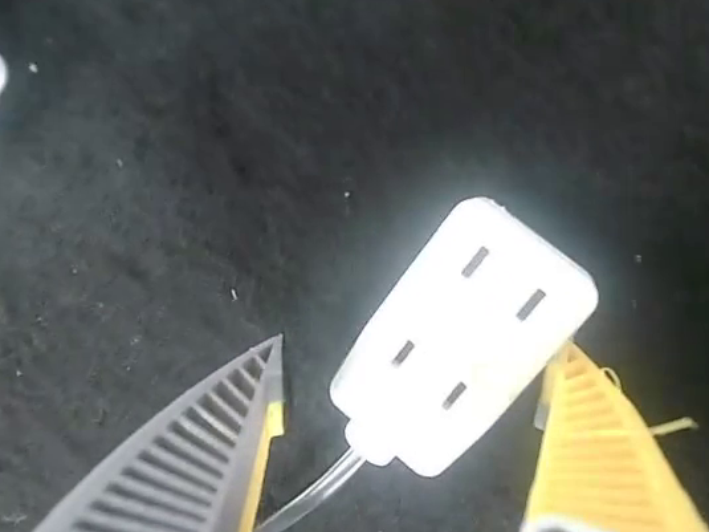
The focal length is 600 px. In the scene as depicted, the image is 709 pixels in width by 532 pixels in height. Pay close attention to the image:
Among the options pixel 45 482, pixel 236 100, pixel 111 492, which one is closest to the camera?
pixel 111 492

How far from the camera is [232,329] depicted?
130mm

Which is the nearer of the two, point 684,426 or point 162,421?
point 162,421

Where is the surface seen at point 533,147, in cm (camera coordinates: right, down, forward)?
(3.4, -2.3, 11.7)

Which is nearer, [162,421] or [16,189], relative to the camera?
[162,421]

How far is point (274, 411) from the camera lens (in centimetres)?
10.6

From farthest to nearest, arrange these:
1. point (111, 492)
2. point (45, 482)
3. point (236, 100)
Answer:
point (45, 482), point (236, 100), point (111, 492)

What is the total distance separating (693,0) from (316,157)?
0.242ft

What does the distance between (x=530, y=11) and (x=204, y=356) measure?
95 millimetres

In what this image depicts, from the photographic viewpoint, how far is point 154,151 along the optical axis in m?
0.122

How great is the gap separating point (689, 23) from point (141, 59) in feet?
0.336

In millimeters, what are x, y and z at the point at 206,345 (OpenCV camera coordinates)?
(-32, 17, 132)

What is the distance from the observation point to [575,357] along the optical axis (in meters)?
0.116

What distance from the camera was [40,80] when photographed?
0.394 feet

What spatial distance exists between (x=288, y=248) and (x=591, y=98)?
0.065 m

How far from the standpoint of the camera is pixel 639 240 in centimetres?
12.0

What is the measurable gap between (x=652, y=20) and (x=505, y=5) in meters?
0.026

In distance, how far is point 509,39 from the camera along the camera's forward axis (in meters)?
0.112

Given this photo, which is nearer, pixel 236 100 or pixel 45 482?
pixel 236 100

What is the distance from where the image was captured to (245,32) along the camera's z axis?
0.115 meters

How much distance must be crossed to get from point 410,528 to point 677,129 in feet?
0.337

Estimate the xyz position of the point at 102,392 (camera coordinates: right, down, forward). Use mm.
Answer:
(-57, 28, 136)

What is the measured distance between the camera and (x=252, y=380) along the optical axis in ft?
0.351
